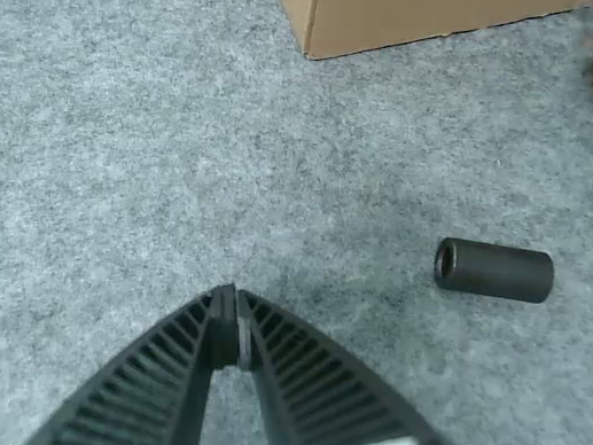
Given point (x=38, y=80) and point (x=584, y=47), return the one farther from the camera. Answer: Point (x=584, y=47)
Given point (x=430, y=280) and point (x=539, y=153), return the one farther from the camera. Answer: Point (x=539, y=153)
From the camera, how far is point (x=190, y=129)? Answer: Roughly 202 millimetres
